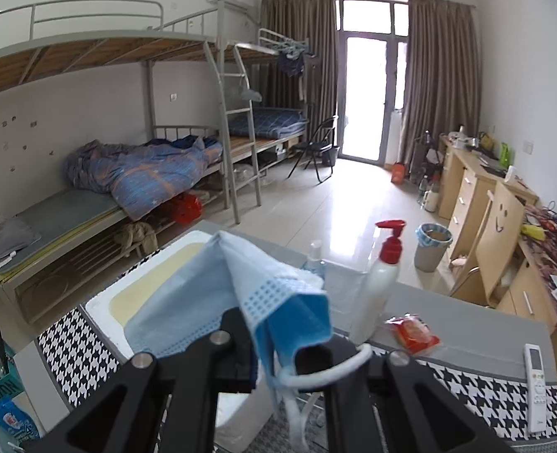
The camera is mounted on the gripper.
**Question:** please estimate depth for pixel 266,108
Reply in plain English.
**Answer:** The distance from the camera to pixel 266,108 is 3.58 m.

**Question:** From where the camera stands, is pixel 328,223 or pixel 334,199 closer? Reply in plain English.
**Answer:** Of pixel 328,223 and pixel 334,199, nearest the camera position is pixel 328,223.

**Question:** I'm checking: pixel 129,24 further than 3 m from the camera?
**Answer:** No.

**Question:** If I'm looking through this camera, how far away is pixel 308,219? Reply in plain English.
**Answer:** Looking through the camera, pixel 308,219 is about 2.21 m away.

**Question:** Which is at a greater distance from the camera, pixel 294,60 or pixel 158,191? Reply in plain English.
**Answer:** Of pixel 294,60 and pixel 158,191, the more distant from the viewpoint is pixel 294,60.

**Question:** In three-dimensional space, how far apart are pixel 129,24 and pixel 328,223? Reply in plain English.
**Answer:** The estimated distance from pixel 328,223 to pixel 129,24 is 2.76 m.

